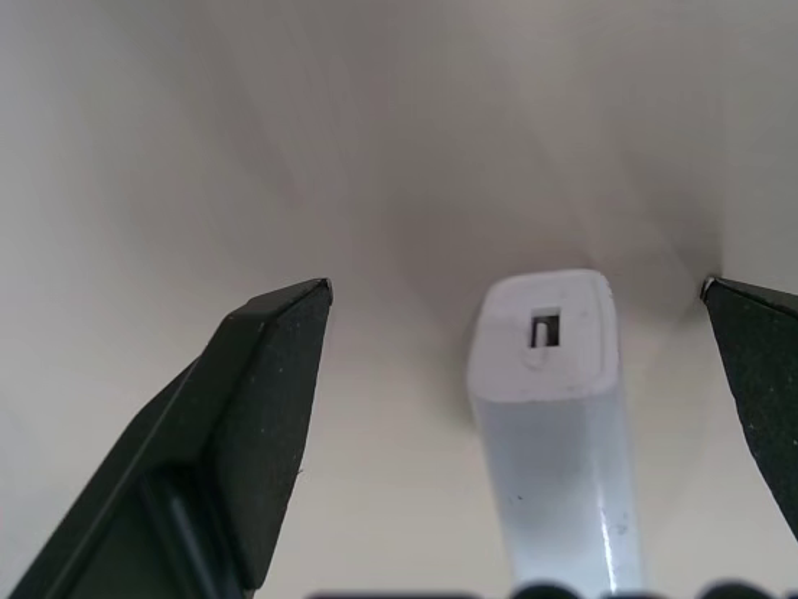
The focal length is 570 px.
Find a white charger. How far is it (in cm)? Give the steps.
Position in the image: (546, 390)
Edges: (484, 444), (625, 429)
Span in the image = sqrt((625 - 484)^2 + (444 - 429)^2) = 142 px
Physical span: about 2.2 cm
Depth = focal length * physical span / span in the image = 570 * 2.2 / 142 = 8.8 cm
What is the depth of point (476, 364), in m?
0.092
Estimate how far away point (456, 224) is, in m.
0.112
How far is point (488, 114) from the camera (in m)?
0.101
